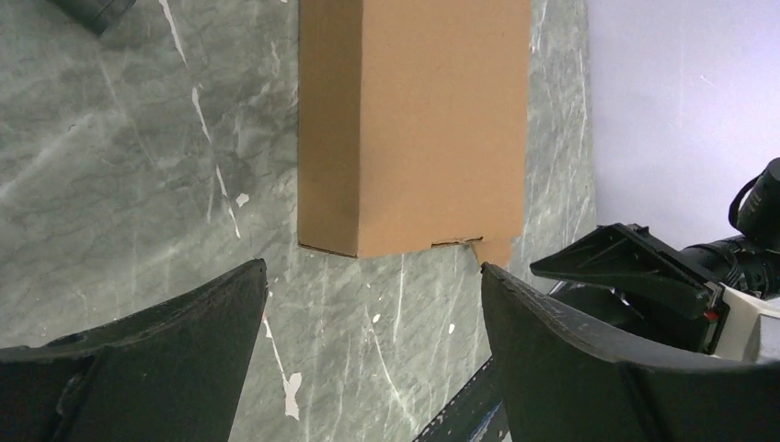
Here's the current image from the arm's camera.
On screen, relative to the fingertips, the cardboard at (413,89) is higher.
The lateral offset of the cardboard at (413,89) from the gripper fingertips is 2 cm right.
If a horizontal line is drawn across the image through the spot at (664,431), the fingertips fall above it.
